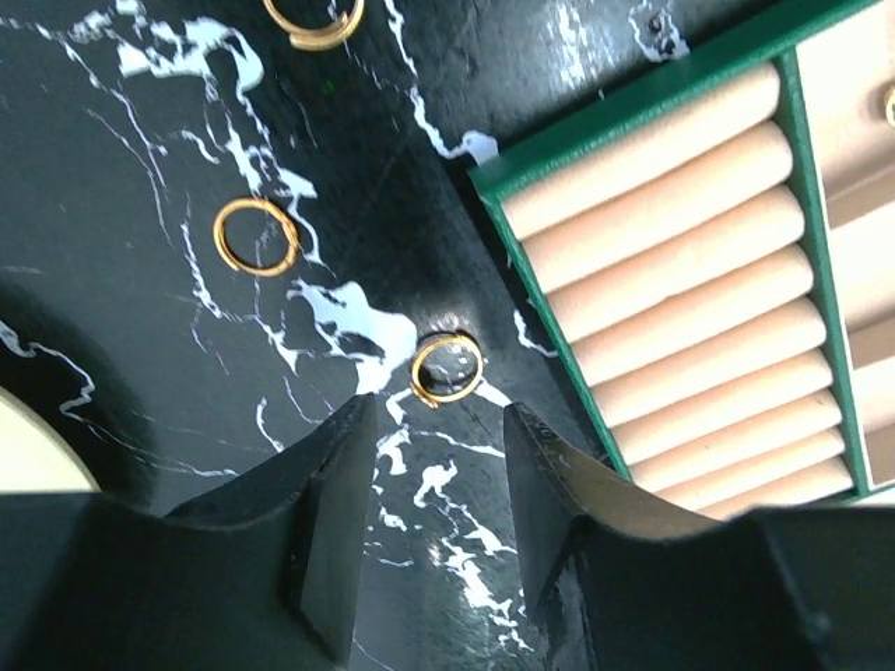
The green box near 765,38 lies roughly 11.1 centimetres from the fingertips.
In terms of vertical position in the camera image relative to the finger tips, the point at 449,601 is further down.
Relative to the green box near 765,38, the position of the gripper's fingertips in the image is lower.
